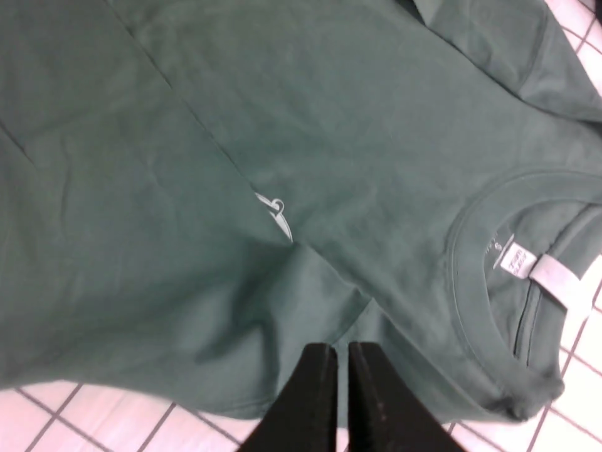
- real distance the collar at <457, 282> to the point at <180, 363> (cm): 18
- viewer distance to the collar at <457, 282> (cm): 37
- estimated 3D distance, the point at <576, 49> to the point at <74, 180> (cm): 39
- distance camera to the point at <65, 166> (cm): 36
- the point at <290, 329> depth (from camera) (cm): 34
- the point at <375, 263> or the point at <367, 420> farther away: point at <375, 263>
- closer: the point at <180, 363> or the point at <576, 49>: point at <180, 363>
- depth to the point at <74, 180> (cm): 36
